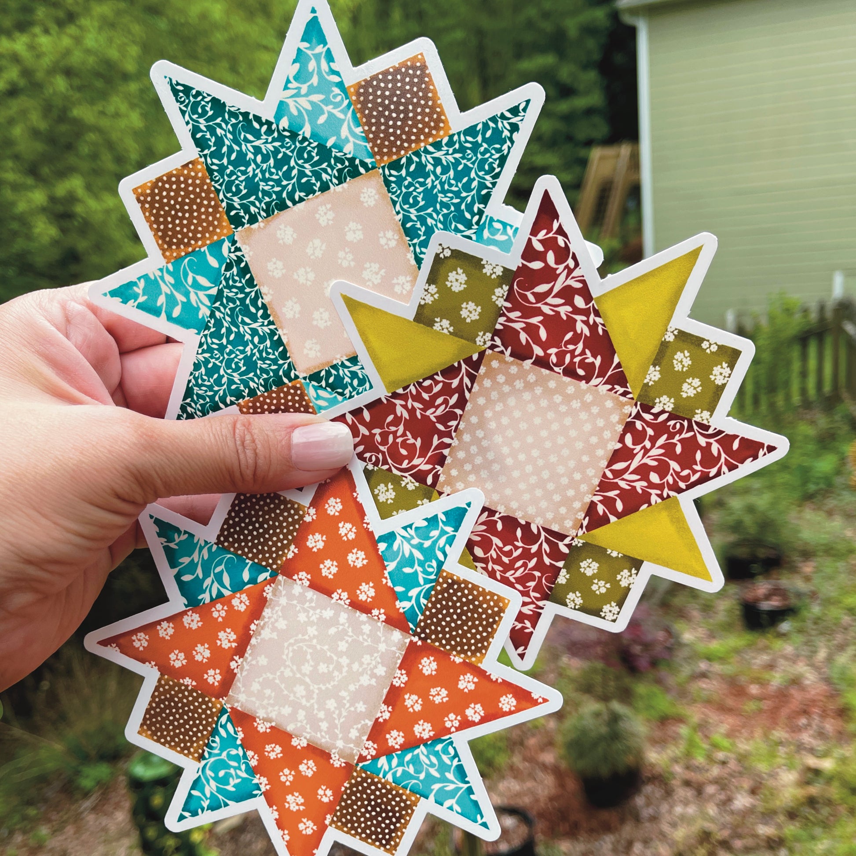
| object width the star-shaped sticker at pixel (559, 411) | 0.105 m |
